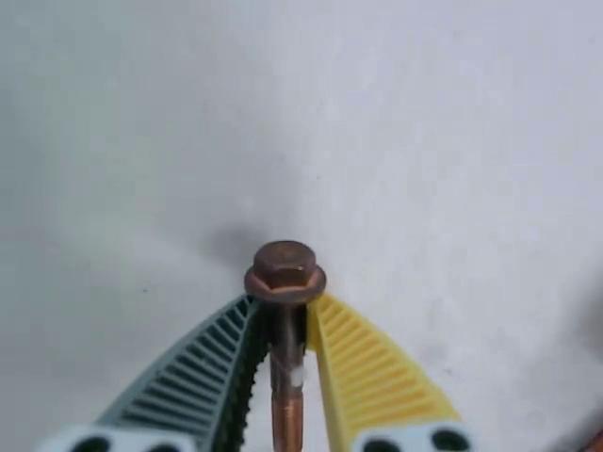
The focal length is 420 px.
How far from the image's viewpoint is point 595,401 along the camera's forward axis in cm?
16.6

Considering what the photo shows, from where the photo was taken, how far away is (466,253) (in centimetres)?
13.4

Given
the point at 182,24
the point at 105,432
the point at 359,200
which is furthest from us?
the point at 359,200

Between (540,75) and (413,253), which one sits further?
(413,253)

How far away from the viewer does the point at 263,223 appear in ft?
0.425

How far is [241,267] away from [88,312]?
56 millimetres

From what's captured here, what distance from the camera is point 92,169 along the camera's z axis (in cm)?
12.1

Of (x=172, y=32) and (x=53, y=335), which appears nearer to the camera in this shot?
(x=172, y=32)

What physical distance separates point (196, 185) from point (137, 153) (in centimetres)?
1.8

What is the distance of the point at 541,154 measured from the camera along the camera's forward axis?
119 mm

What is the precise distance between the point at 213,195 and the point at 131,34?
4.6cm

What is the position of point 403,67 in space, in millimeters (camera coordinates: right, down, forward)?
(26, -40, 108)

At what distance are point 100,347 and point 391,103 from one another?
12.8cm

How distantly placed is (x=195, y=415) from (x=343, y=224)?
6.9cm

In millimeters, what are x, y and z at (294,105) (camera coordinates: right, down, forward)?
(-2, -32, 113)

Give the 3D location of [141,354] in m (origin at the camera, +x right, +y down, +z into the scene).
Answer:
(-0.058, 0.046, 0.153)

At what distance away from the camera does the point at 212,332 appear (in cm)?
10.4

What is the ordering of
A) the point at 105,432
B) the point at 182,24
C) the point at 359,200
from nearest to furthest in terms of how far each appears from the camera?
the point at 105,432, the point at 182,24, the point at 359,200

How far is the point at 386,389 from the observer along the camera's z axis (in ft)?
0.288

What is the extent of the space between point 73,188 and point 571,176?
0.144 meters

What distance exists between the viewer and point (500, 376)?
0.159m

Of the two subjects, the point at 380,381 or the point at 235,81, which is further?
the point at 235,81

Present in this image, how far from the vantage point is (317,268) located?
11.6cm
